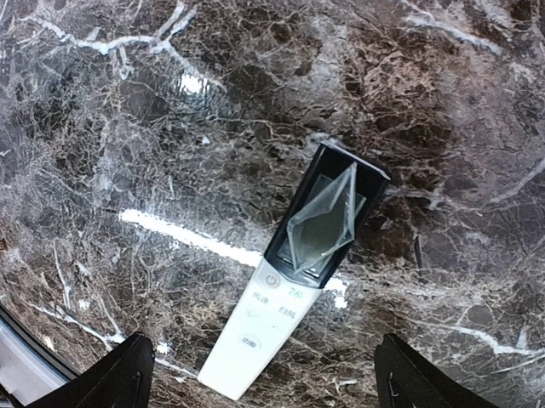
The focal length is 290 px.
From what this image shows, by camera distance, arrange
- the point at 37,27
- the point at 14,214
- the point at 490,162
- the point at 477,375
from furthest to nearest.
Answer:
the point at 14,214
the point at 37,27
the point at 477,375
the point at 490,162

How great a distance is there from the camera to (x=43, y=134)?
0.564ft

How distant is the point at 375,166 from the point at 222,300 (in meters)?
0.109

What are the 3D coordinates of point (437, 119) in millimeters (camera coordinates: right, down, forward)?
(74, -37, 106)

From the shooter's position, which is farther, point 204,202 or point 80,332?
point 80,332

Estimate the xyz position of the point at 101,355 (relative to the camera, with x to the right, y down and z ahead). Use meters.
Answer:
(-0.154, 0.143, 0.222)

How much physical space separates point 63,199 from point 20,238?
0.106 metres

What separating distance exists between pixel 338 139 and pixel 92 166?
0.148 metres

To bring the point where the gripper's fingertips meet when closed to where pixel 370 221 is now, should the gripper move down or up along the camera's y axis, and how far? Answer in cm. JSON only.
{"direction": "up", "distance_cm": 4.4}

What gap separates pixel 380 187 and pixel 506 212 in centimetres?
7.4

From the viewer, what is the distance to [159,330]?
0.601 ft

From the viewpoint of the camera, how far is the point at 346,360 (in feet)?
0.486

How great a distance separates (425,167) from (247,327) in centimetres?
10.8

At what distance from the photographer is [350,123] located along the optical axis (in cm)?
11.7

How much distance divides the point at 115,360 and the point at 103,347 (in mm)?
196

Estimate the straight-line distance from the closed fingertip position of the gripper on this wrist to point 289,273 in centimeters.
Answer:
3.4

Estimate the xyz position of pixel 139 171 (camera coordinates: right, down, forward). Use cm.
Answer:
(-7.0, -1.9, 15.3)

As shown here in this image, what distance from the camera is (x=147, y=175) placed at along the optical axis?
0.500 feet

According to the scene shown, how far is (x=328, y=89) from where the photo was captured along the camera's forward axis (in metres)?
0.116

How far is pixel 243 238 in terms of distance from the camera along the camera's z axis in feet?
0.477

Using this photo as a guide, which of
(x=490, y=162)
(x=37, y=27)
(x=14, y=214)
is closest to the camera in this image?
(x=490, y=162)

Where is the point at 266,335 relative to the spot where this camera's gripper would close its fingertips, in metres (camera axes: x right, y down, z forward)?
(0.001, 0.009, 0.033)

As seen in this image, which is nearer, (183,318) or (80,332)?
(183,318)

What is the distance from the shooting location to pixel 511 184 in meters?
0.102

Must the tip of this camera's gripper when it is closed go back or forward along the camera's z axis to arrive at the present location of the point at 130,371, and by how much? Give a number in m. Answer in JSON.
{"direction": "back", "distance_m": 0.019}

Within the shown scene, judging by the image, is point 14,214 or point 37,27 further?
point 14,214

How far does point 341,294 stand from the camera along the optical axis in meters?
0.139
